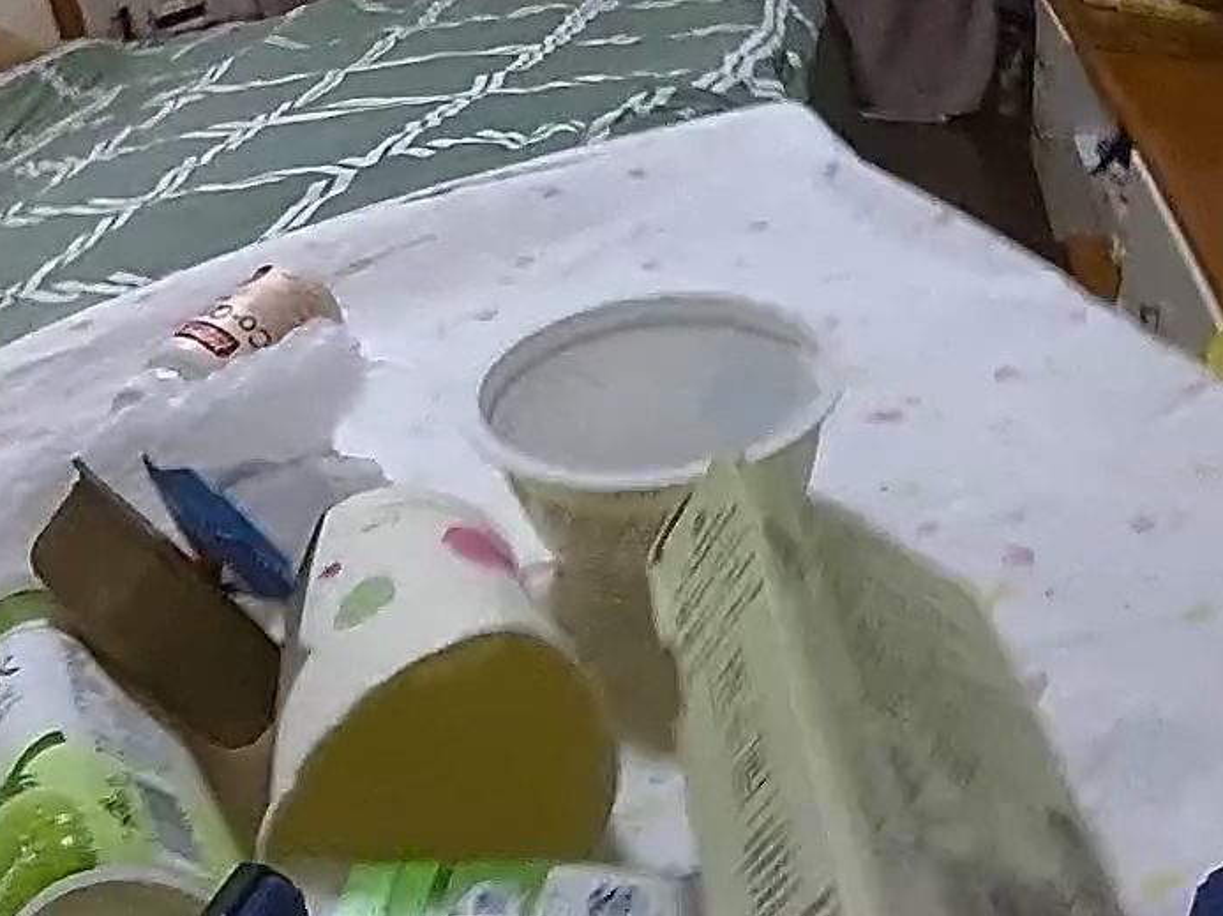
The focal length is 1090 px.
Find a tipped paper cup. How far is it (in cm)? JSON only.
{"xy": [427, 692], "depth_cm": 16.8}
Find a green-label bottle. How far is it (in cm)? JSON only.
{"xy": [57, 816], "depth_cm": 15.2}
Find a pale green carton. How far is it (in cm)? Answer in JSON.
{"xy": [886, 816], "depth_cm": 14.7}
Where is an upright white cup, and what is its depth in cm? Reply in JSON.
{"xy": [648, 427], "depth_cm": 28.6}
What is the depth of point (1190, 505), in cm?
29.4
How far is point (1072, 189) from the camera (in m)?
1.686
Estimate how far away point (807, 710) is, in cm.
15.7
